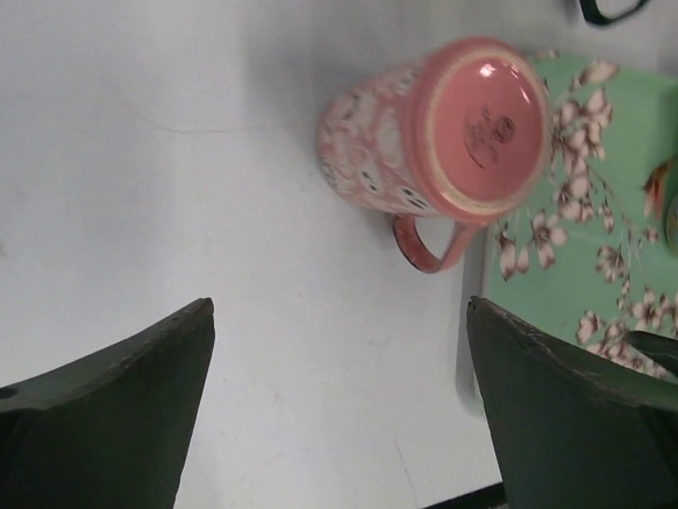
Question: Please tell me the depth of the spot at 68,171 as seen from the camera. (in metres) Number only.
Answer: 0.247

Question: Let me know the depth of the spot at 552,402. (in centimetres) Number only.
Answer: 8.8

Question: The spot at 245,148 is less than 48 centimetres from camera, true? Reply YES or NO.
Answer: YES

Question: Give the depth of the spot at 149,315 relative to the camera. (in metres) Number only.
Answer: 0.274

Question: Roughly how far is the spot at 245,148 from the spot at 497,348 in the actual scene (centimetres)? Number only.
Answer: 21.0

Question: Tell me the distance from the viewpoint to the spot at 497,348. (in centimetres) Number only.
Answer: 12.0

